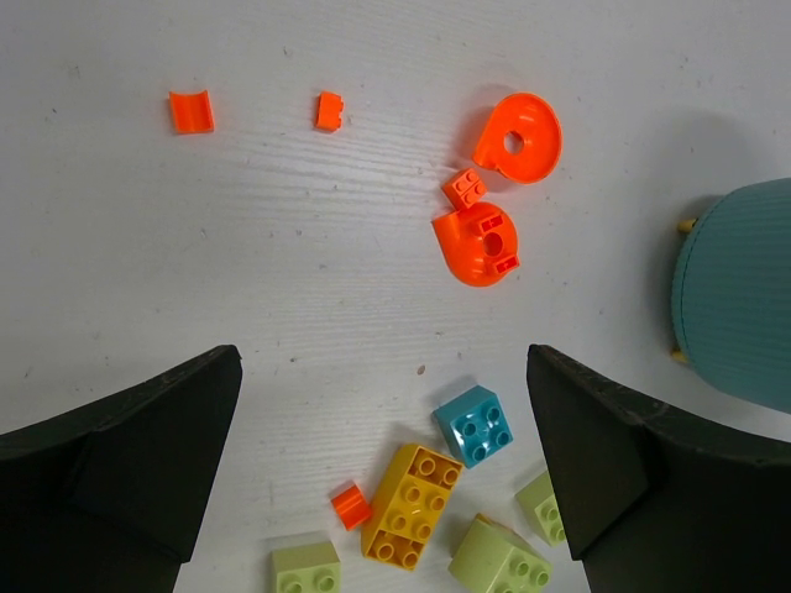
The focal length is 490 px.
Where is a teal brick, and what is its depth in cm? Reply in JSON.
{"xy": [476, 424], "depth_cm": 25.7}
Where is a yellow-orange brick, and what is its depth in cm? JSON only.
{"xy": [414, 504], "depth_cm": 25.0}
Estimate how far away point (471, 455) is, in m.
0.257
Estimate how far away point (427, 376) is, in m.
0.268
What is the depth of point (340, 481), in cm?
25.5
